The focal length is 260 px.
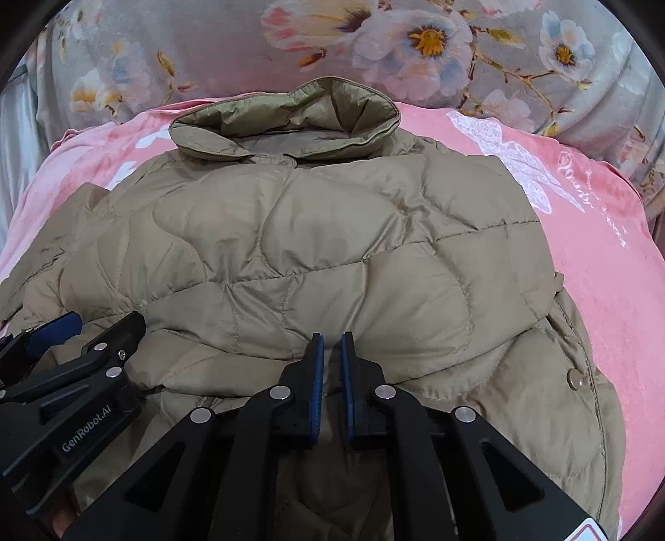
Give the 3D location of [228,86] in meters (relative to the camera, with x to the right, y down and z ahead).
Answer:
(-0.199, -0.366, 0.355)

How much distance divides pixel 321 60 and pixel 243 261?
394 mm

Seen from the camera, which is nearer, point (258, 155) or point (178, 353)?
point (178, 353)

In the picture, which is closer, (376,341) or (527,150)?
(376,341)

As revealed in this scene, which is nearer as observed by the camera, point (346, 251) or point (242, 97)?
point (346, 251)

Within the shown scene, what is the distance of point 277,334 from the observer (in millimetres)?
111

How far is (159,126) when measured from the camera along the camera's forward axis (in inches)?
14.67

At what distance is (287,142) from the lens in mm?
258

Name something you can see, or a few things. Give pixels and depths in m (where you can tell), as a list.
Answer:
- jacket (332, 250): 0.131 m
- grey floral fabric (415, 46)
- pink blanket (602, 270)

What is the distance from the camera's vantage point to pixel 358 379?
0.267ft

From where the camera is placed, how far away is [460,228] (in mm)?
138

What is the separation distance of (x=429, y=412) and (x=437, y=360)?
3.3 centimetres

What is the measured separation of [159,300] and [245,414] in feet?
0.303

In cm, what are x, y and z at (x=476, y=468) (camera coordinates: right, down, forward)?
(3.5, 4.5, 4.2)

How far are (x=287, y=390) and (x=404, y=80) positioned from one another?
1.596 feet

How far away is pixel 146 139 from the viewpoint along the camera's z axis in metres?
0.337

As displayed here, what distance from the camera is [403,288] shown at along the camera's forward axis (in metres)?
0.119

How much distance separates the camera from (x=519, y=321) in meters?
0.106
